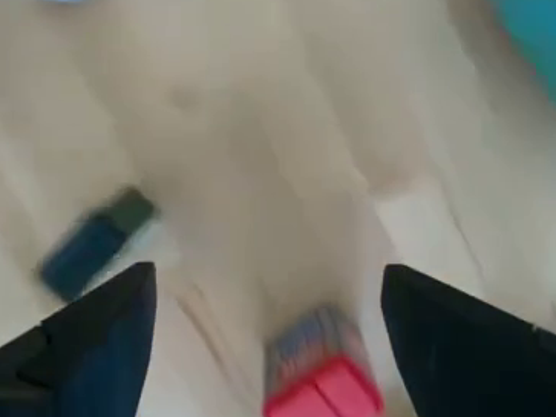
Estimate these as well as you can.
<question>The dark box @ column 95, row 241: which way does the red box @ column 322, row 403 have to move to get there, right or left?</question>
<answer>left</answer>
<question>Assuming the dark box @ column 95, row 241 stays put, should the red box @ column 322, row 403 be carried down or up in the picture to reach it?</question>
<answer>up</answer>
